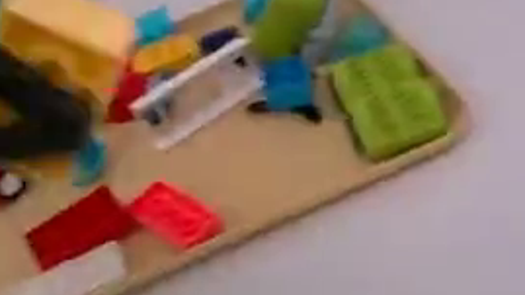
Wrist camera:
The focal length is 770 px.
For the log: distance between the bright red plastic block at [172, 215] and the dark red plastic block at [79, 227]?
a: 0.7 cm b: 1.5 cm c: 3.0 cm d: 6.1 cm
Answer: d
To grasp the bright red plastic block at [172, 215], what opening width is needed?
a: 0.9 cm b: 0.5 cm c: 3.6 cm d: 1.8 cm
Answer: c
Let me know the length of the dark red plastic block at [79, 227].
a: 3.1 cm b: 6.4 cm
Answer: b
